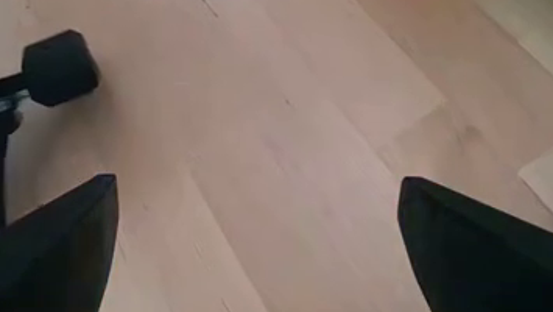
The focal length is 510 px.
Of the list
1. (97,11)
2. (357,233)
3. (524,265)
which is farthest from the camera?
(97,11)

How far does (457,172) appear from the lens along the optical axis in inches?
10.58

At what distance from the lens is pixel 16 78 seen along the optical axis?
28.2cm

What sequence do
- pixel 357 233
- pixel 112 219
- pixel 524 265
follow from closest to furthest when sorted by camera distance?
pixel 524 265
pixel 112 219
pixel 357 233

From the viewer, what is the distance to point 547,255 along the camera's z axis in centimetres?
7.7

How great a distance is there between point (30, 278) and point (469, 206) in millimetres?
72

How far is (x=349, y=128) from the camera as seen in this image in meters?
0.29

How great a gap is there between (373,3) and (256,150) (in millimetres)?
112

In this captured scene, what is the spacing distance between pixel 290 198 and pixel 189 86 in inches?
3.84

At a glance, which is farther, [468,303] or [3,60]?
[3,60]

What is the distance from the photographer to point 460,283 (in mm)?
91

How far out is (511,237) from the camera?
0.08 meters

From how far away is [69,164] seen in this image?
320mm

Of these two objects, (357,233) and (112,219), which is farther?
(357,233)

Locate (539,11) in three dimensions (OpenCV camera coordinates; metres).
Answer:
(0.140, -0.078, 0.282)

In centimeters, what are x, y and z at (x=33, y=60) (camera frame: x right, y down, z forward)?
(-14.1, -5.5, 27.5)

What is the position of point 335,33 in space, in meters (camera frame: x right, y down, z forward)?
(0.035, -0.074, 0.304)

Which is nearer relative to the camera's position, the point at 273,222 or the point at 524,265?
the point at 524,265

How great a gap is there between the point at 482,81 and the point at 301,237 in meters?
0.13

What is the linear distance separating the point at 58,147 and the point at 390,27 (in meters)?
0.22

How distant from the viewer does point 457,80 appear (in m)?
0.28

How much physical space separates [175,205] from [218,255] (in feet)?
0.13

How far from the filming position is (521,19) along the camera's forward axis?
28.3cm
